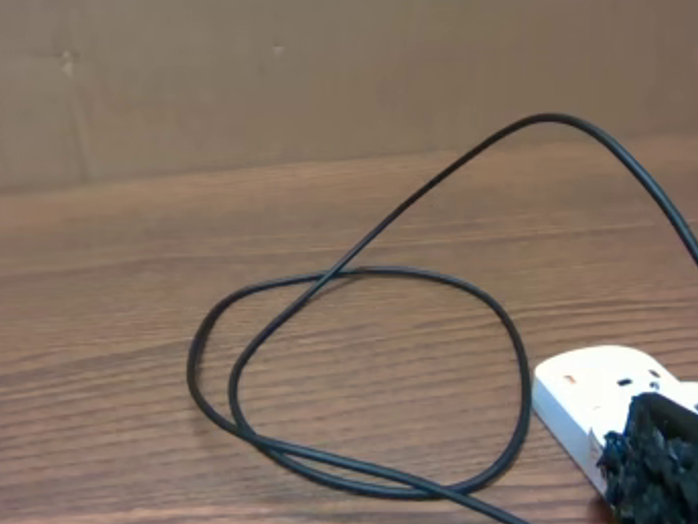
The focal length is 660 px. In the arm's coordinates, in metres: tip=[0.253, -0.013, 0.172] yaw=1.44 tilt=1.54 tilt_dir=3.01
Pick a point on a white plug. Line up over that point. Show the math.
White plug: pixel (591, 378)
Spot straight below the gripper: below the picture
Gap right in the picture ≈ 0.127 m
Gap up in the picture ≈ 0.174 m
Picture right, in the arm's axes = (cos(yaw), sin(yaw)) = (cos(1.44), sin(1.44)) = (0.130, 0.991)
Picture up, in the arm's axes = (-sin(yaw), cos(yaw)) = (-0.991, 0.130)
Move = gap right × picture right + gap up × picture up = 0.127 × (0.130, 0.991) + 0.174 × (-0.991, 0.130) = (-0.156, 0.148) m
Goal = tip + move = (0.253, -0.013) + (-0.156, 0.148) = (0.097, 0.135) m
Distance to move = √((-0.156)² + 0.148²) = 0.215 m
Lined up before moving (within 0.02 m)? 0.215 ≥ 0.02, so no
